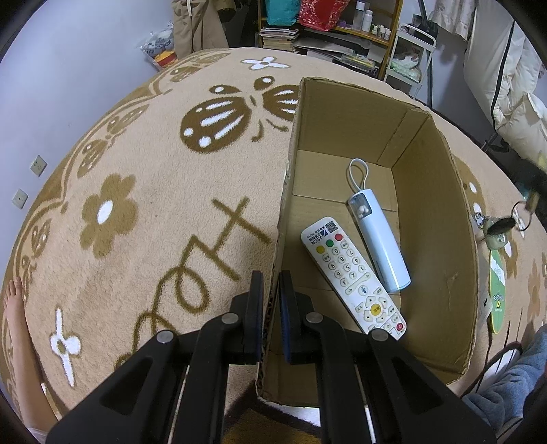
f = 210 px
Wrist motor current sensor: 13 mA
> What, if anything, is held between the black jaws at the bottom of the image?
Nothing appears to be held.
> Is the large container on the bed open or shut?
Open
> Along the camera's viewing axis, how much farther is the spot at pixel (216, 101) than the white remote control at (352, 278) (mm)? Number only.
117
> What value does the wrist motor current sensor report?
13 mA
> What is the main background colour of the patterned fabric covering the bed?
The main background colour of the fabric is beige.
